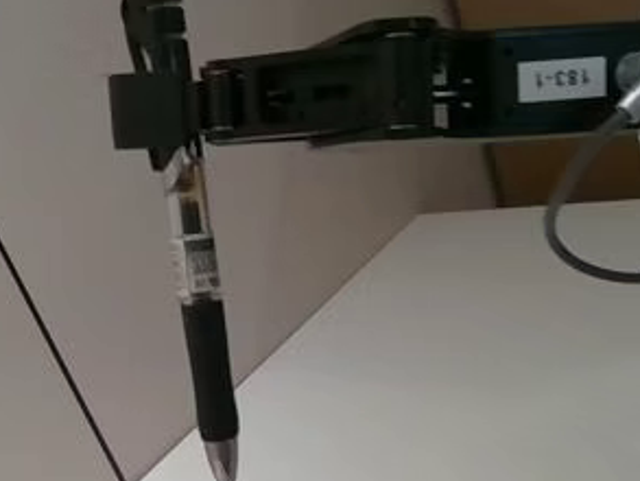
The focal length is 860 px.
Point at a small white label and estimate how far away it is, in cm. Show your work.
Pixel: (553, 75)
Edge pixels: (519, 82), (606, 77)
Size in the image = √((606 - 519)² + (82 - 77)²) = 87 px
Real size ≈ 2.1 cm
Depth = focal length × real size / size in the image = 860 × 2.1 / 87 = 20.8 cm
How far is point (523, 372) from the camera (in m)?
0.567
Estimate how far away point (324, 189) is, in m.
0.747
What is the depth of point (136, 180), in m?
0.596
